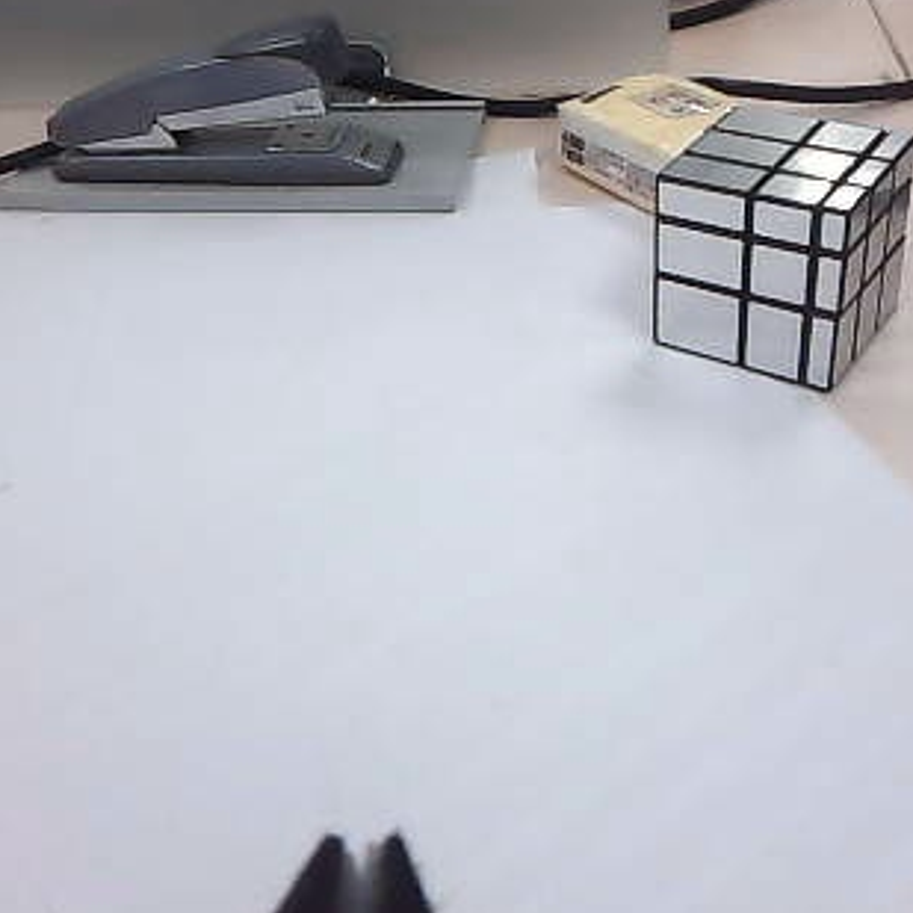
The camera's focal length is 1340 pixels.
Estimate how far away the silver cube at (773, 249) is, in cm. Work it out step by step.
Actual size ≈ 7.7 cm
Endpoints: (754, 370), (794, 116)
Size in the image = √((794 - 754)² + (370 - 116)²) = 257 px
Distance from the camera = focal length × actual size / size in the image = 1340 × 7.7 / 257 = 40.1 cm
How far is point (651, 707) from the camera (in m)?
0.29
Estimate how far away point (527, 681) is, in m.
0.30
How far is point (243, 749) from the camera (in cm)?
28.7
